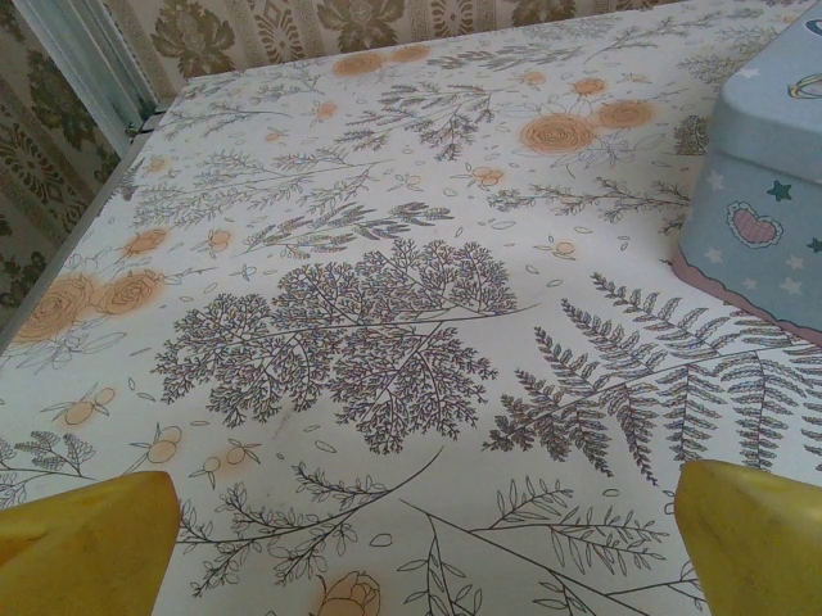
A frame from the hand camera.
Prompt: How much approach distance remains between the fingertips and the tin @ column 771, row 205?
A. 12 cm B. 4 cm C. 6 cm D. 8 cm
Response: D

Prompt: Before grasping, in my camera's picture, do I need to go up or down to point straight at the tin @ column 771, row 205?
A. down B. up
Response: B

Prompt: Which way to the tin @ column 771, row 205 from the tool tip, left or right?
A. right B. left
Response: A

